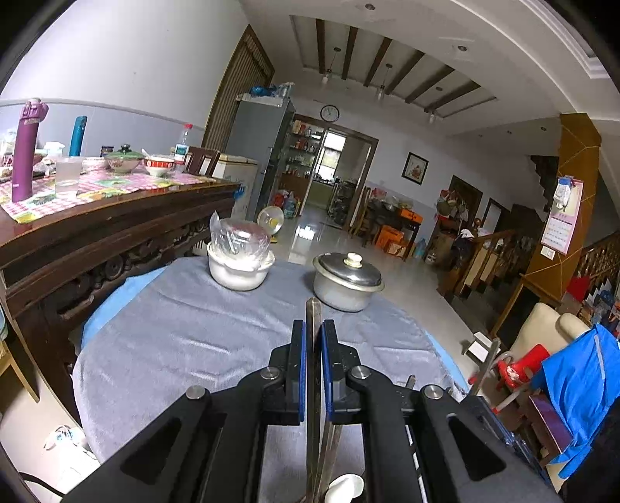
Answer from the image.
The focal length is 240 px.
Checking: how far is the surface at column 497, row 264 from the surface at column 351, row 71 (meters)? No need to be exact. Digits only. 3.7
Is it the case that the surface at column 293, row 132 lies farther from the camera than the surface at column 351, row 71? Yep
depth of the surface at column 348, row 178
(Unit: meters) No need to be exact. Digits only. 4.8
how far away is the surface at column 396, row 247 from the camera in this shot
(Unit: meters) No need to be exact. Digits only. 4.2
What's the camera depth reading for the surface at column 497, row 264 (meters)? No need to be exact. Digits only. 2.7
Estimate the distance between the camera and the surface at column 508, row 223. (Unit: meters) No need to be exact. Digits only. 4.3
